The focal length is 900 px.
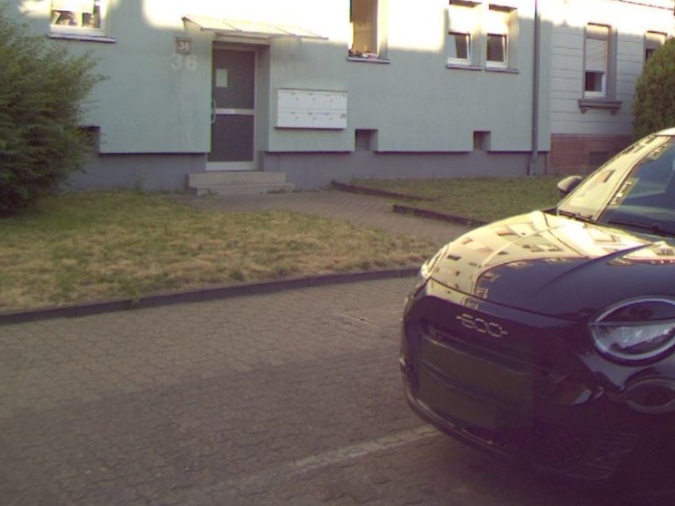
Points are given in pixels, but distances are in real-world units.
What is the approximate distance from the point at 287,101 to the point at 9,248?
803 cm

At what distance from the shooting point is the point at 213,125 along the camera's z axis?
15.6 metres

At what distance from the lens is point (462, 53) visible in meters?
18.6

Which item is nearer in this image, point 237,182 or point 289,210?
point 289,210

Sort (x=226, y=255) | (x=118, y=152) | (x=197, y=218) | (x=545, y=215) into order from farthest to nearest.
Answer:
(x=118, y=152), (x=197, y=218), (x=226, y=255), (x=545, y=215)

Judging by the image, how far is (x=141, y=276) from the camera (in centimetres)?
749

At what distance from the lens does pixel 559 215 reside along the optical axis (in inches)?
171

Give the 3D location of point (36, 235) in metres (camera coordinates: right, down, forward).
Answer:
(-2.98, -0.20, 9.36)

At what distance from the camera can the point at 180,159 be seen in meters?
15.1

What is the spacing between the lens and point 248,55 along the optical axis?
52.1 ft

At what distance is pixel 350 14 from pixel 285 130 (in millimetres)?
2498

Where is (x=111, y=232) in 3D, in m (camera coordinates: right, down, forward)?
(-2.31, -0.23, 9.58)

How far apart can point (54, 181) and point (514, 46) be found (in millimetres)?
11292

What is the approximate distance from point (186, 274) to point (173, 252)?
0.89 metres

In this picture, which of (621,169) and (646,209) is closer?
(646,209)

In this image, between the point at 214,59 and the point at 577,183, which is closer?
the point at 577,183

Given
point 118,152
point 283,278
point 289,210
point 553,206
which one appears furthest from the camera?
point 118,152

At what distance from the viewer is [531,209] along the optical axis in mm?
4595

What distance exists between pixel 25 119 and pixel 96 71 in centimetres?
321

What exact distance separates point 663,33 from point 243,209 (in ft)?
49.7

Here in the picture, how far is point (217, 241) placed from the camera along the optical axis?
9.08 meters

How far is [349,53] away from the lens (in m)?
16.6

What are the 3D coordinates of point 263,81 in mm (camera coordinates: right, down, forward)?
(-1287, -2935, 15901)
